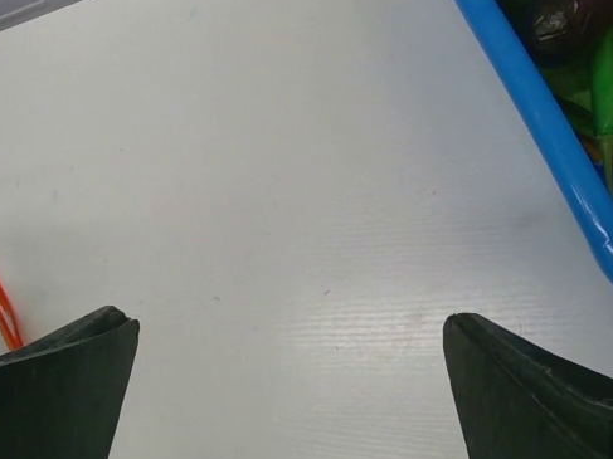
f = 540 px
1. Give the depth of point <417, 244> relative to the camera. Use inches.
17 in
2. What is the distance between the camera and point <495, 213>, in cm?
40 cm
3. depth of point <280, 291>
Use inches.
18 in
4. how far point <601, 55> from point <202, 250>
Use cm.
35 cm
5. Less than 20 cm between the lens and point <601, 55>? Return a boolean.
false
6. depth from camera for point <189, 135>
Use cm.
56 cm
